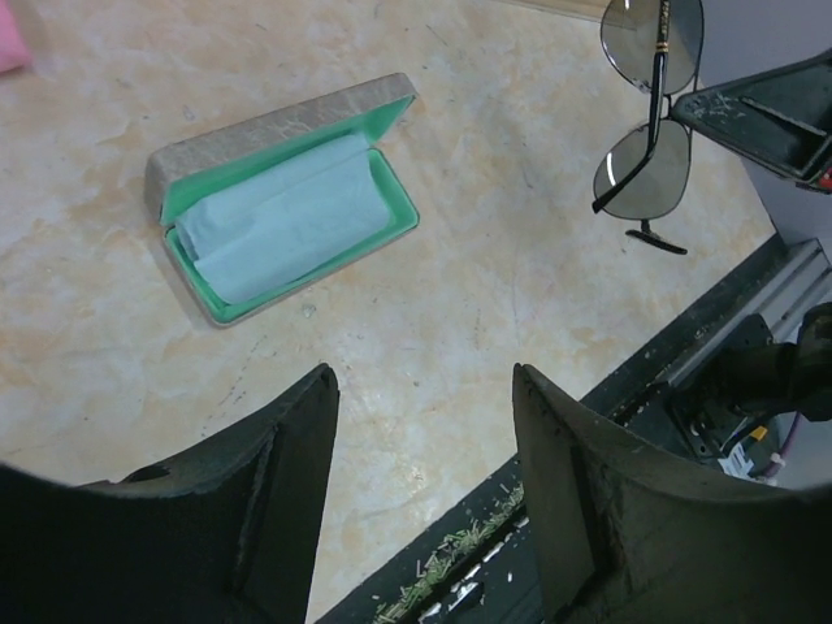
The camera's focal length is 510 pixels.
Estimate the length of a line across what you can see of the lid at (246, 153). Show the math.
Physical span ≈ 16.1 cm
Endpoints: (144, 194), (414, 87)
Span in pixels = √((414 − 144)² + (194 − 87)²) = 290 px
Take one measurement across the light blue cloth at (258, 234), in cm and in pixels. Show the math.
Physical span ≈ 13.4 cm
Endpoints: (194, 263), (373, 183)
Span in pixels = √((373 − 194)² + (263 − 183)²) = 196 px
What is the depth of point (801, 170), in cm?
27.6
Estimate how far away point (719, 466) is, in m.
0.473
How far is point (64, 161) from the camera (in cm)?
28.1
